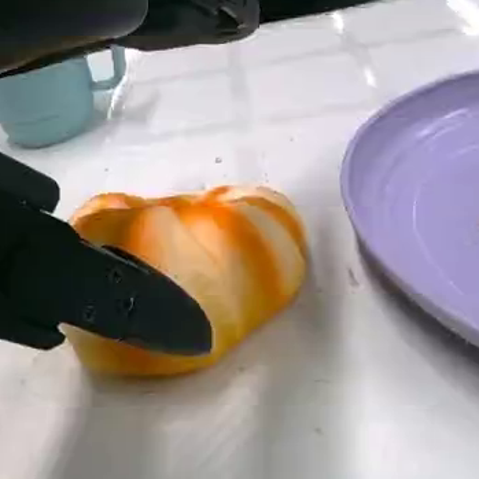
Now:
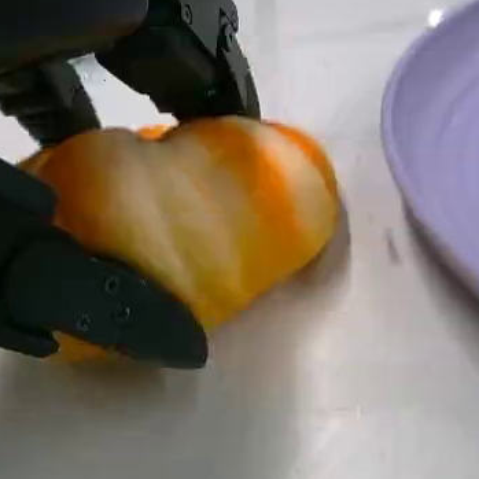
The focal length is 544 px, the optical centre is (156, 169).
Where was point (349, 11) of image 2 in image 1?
[305, 96]
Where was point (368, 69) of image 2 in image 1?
[323, 143]
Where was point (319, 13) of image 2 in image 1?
[281, 96]
